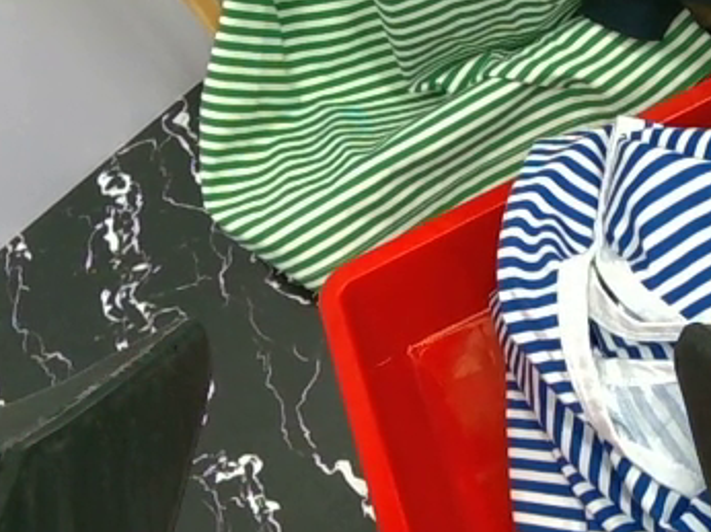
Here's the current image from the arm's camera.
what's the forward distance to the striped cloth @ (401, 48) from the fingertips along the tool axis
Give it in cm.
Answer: 32.6 cm.
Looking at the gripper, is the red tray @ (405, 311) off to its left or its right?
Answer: Left.
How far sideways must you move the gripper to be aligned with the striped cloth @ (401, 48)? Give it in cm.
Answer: Left 3.7 cm.
